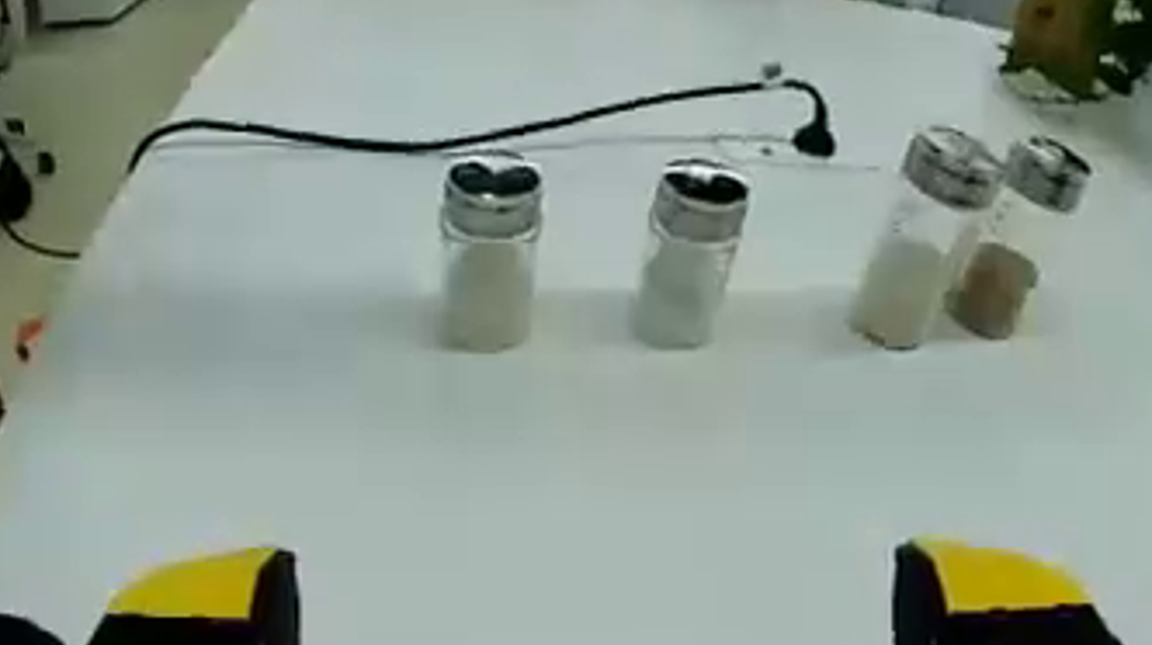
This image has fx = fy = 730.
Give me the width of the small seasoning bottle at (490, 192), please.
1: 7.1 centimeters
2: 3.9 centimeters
2
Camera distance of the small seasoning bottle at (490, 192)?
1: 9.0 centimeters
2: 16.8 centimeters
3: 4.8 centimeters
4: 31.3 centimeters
4
